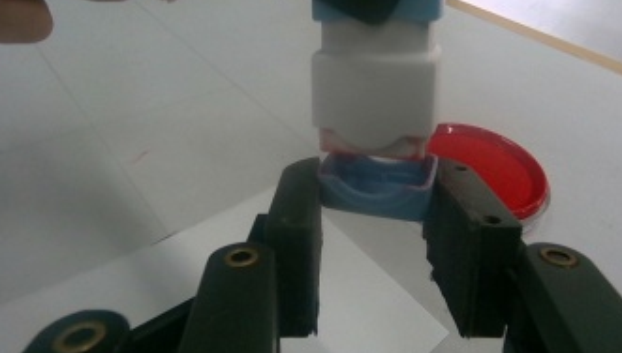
- the spot at pixel [282, 145] depth value: 0.23 m
- sensor-to-spot at pixel [111, 222] distance: 0.19 m
- the spot at pixel [47, 166] distance from lens: 0.21 m
- the spot at pixel [100, 306] range from camera: 0.15 m
- how much farther the spot at pixel [609, 276] is than the spot at pixel [404, 211]: 0.09 m
